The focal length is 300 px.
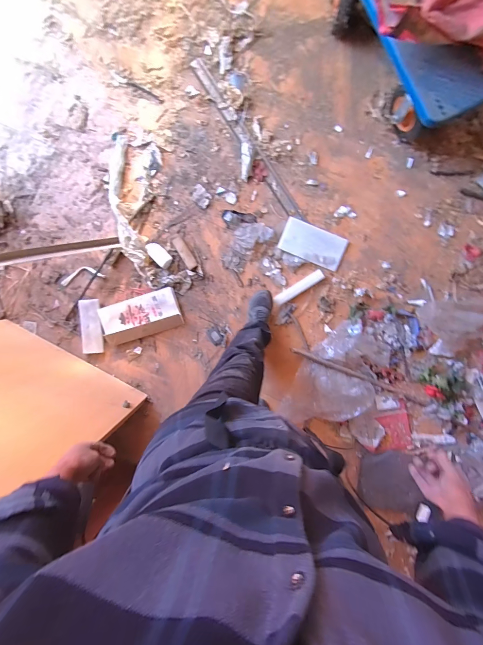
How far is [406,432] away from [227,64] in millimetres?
1780

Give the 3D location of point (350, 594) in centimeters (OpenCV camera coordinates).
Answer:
(7.3, 18.3, 20.3)

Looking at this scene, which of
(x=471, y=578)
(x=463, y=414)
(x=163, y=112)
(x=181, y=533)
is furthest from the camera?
(x=163, y=112)

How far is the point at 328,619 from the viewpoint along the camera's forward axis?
0.18 meters

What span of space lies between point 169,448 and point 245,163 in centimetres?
123.3

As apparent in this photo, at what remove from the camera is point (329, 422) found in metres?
1.32

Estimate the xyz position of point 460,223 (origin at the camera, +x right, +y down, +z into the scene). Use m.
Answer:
(0.922, -0.418, 1.265)

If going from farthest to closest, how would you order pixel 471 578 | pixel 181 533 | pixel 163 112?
pixel 163 112
pixel 471 578
pixel 181 533

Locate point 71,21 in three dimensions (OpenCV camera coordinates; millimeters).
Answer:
(-782, -1383, 1383)

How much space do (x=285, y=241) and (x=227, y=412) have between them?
940mm

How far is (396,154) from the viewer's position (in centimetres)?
127.9

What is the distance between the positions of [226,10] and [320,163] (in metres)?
0.79

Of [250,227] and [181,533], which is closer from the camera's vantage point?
[181,533]

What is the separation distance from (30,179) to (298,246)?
1.30 meters

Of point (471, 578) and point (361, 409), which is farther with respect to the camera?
point (361, 409)

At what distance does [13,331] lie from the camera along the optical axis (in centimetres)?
130.9

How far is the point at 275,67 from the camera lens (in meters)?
1.31

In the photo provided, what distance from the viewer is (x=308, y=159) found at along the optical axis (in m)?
1.32

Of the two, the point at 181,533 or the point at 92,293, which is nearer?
the point at 181,533

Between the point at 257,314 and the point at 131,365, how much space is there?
0.64 m

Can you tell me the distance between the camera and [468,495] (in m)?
0.53

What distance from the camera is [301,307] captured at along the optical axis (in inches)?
52.19

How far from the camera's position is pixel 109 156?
1382mm
